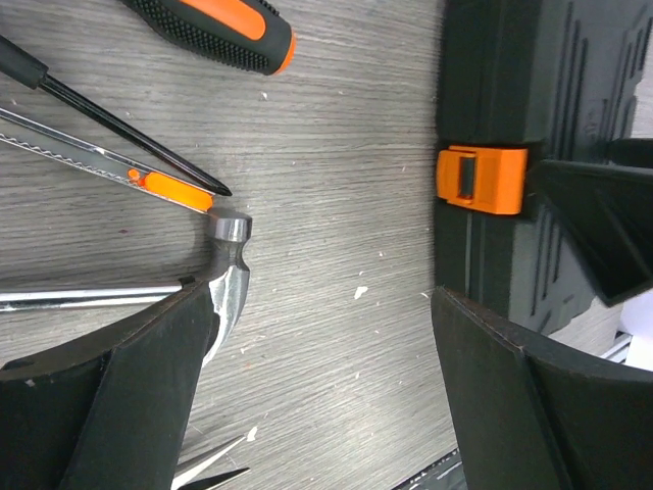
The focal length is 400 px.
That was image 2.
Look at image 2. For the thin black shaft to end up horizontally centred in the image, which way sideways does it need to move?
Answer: right
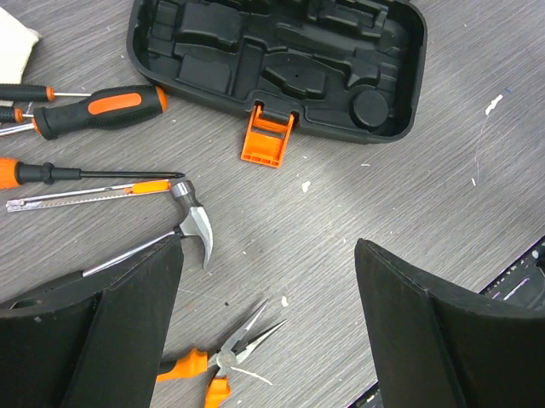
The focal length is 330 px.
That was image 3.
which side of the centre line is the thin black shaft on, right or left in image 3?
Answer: left
